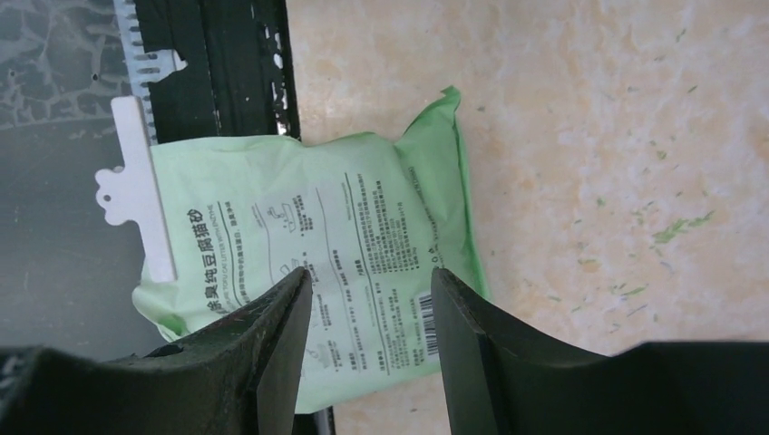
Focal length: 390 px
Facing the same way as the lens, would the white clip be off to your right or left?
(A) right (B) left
(B)

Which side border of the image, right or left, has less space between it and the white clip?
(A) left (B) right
(A)

